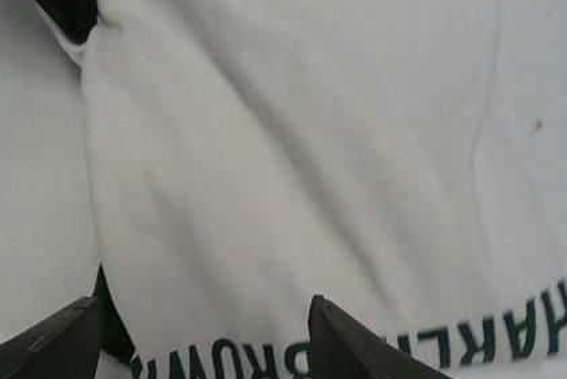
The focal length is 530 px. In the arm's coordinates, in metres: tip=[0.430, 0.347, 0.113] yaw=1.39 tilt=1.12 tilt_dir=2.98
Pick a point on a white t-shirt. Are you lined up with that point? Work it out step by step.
White t-shirt: at (298, 138)
Going straight down, the gripper lands at: (217, 331)
Error right in the picture ~ 0.033 m
Error up in the picture ~ 0.078 m
Picture right, in the arm's axes = (cos(yaw), sin(yaw)) = (cos(1.39), sin(1.39)) = (0.180, 0.984)
Picture up, in the arm's axes = (-sin(yaw), cos(yaw)) = (-0.984, 0.180)
Move = error right * picture right + error up * picture up = 0.033 * (0.180, 0.984) + 0.078 * (-0.984, 0.180) = (-0.071, 0.047) m
New position = tip + move = (0.430, 0.347) + (-0.071, 0.047) = (0.359, 0.394) m
Distance to move = sqrt((-0.071)**2 + 0.047**2) = 0.085 m
Lined up (within 0.02 m)? 0.085 >= 0.02, so no
